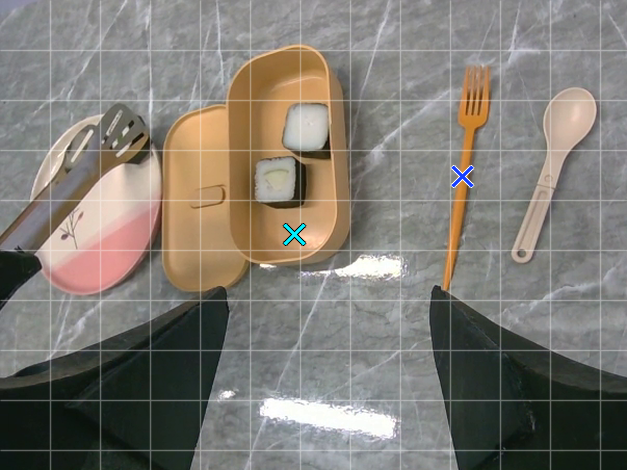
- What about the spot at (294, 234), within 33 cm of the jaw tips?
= yes
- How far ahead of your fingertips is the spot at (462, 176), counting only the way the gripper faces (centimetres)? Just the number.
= 16.9
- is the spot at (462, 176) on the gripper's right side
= yes
